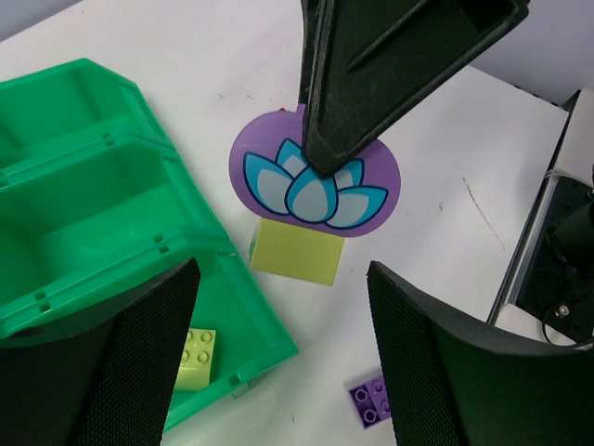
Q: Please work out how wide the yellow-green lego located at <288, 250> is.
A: about 1.8 centimetres
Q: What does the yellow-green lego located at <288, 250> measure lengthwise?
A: about 3.2 centimetres
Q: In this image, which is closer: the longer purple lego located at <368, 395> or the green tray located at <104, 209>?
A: the longer purple lego
